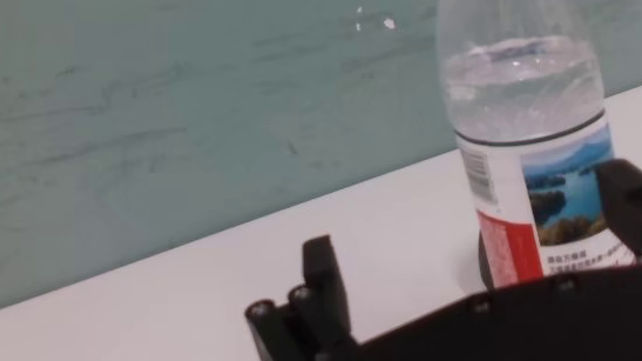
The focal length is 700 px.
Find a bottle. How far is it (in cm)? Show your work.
Position in the image: (519, 66)
Endpoints: (444, 92), (596, 60)
Span in the image = √((596 - 444)² + (92 - 60)²) = 155 px
True span ≈ 6.2 cm
Distance = focal length · true span / span in the image = 700 · 6.2 / 155 = 28.0 cm
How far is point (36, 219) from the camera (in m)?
0.551
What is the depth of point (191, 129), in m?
0.562
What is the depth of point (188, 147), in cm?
56.5
